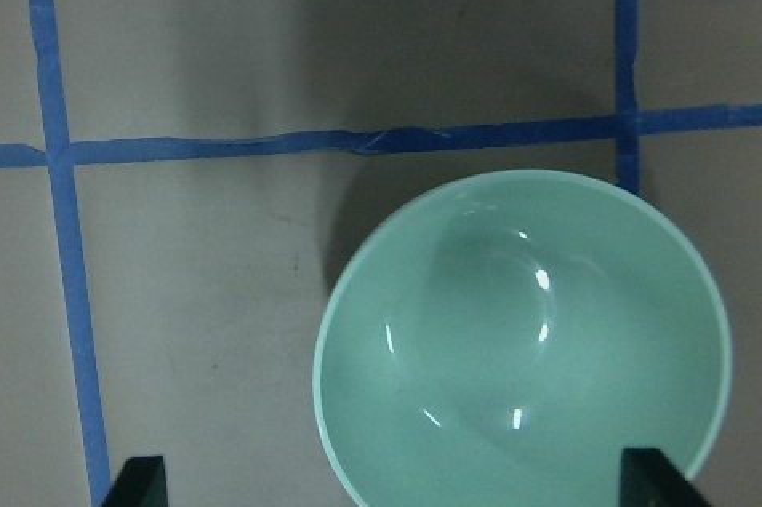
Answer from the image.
1. The green bowl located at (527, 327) closer than 10 cm to the fingertips? (yes/no)
no
